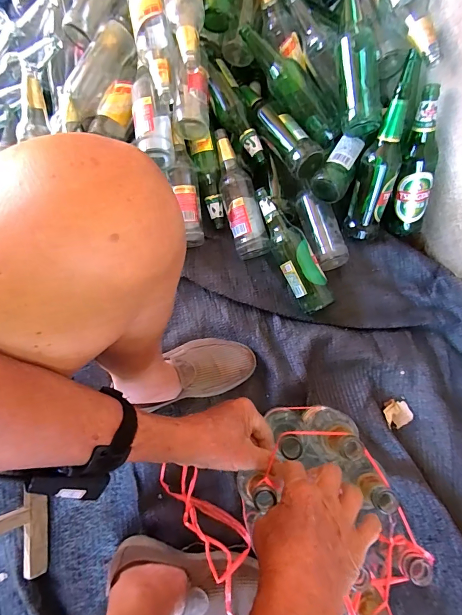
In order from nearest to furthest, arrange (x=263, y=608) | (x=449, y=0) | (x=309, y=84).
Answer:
(x=263, y=608), (x=449, y=0), (x=309, y=84)

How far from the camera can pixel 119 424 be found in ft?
0.99

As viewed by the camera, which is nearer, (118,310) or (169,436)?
(118,310)

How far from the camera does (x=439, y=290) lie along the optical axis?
701 millimetres

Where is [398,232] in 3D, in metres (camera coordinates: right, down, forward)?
(0.344, -0.155, 0.727)

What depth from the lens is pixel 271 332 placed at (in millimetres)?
696

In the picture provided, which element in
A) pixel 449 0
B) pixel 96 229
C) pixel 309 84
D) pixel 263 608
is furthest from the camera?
pixel 309 84

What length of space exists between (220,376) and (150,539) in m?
0.29

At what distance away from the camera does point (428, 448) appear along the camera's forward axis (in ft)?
2.10

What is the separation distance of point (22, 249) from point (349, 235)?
25.19 inches

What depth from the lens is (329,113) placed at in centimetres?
67.5

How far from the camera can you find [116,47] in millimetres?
678

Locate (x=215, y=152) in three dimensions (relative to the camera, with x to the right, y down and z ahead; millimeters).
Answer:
(-32, -318, 724)

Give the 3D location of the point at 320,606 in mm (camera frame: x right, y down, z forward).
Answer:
(62, 209, 246)

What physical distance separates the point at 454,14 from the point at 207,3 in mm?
420

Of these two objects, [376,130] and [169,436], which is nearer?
[169,436]

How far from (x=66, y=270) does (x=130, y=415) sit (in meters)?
0.16

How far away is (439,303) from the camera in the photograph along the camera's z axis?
27.96 inches

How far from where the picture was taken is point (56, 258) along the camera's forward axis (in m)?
0.21

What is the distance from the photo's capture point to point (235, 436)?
38.2 centimetres

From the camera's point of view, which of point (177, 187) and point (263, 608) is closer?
point (263, 608)

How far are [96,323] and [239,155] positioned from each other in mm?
591

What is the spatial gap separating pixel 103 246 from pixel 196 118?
1.769 feet
